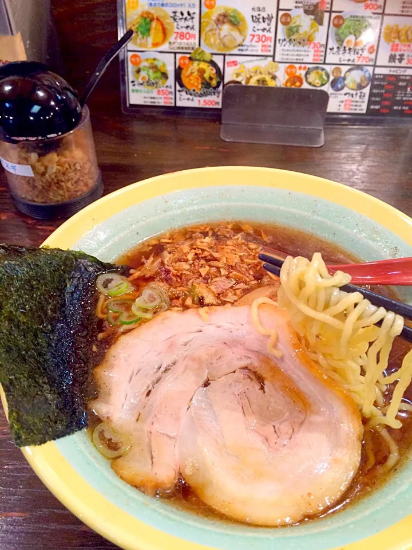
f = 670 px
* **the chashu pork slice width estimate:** 9 cm
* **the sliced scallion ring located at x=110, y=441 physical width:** 2 cm
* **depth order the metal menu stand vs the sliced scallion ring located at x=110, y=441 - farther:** The metal menu stand
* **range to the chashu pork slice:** 33 cm
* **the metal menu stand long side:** 8 cm
